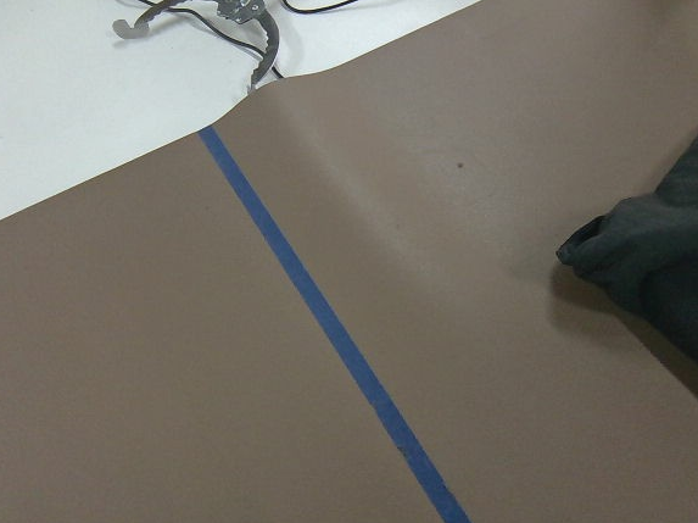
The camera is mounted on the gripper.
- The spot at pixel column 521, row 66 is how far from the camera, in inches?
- The depth of the spot at pixel column 521, row 66 is 15.2 in.
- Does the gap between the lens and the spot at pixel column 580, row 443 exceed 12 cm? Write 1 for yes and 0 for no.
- 1
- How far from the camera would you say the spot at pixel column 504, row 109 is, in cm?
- Looking through the camera, the spot at pixel column 504, row 109 is about 36.7 cm away.
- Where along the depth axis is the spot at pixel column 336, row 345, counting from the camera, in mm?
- From where the picture was taken, the spot at pixel column 336, row 345 is about 294 mm away.
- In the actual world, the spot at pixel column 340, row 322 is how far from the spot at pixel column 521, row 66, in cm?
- Measured point to point, the spot at pixel column 340, row 322 and the spot at pixel column 521, row 66 are 22.4 cm apart.
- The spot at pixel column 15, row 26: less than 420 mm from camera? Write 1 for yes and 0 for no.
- 0
